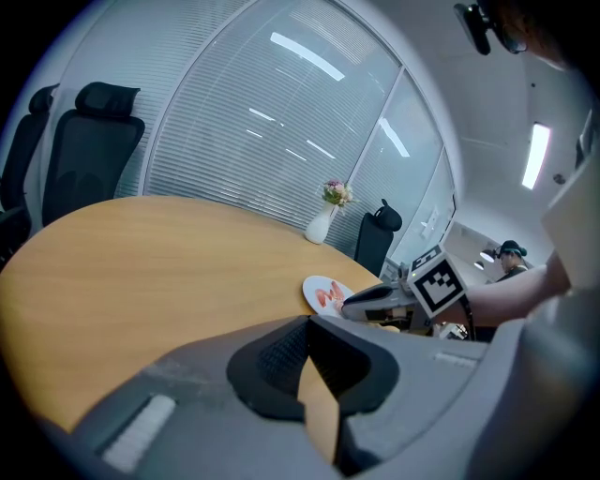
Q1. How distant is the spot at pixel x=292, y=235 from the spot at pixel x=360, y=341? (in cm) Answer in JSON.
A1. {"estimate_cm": 54.3}

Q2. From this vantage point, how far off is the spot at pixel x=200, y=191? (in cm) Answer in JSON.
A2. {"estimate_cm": 56.5}

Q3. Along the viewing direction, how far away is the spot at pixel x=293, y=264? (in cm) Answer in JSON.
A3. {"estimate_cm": 35.5}

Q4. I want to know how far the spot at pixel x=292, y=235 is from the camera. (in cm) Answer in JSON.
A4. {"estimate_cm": 59.4}

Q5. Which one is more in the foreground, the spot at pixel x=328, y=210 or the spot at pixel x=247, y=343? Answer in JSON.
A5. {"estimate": "spot at pixel x=247, y=343"}

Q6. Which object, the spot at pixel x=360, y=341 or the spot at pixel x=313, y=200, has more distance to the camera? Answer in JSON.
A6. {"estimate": "spot at pixel x=313, y=200"}

